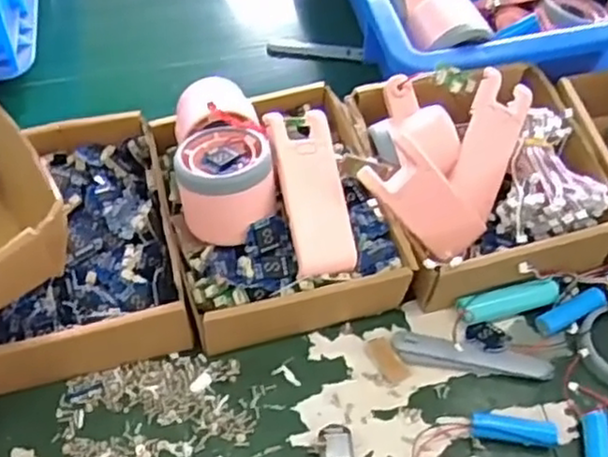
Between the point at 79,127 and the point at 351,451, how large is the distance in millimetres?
283

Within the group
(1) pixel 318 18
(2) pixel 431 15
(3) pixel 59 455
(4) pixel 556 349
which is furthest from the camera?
(1) pixel 318 18

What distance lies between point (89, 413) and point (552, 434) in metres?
0.273

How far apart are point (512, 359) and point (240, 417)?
174 millimetres

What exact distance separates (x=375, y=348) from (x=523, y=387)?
3.67 inches

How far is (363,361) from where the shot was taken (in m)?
0.449

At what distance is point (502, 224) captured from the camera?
480mm

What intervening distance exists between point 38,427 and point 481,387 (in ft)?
0.890

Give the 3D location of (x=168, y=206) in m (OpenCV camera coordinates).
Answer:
(-0.089, -0.014, 0.461)

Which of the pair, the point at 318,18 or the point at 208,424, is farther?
the point at 318,18

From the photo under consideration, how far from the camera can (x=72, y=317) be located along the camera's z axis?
0.429 m

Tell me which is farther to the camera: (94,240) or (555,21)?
(555,21)

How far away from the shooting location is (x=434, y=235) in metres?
0.458

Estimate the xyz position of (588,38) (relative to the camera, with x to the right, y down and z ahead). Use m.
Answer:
(0.213, -0.142, 0.543)

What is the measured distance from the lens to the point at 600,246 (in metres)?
0.478

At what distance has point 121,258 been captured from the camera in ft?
1.493

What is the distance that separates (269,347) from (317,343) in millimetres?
31

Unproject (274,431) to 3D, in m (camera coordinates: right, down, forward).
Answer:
(-0.018, 0.121, 0.420)

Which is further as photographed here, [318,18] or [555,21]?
[318,18]

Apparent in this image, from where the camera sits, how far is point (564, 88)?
528 mm

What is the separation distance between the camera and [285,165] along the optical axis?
1.399 feet

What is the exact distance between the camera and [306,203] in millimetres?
427

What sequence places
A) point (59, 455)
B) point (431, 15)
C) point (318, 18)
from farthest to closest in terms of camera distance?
point (318, 18)
point (431, 15)
point (59, 455)
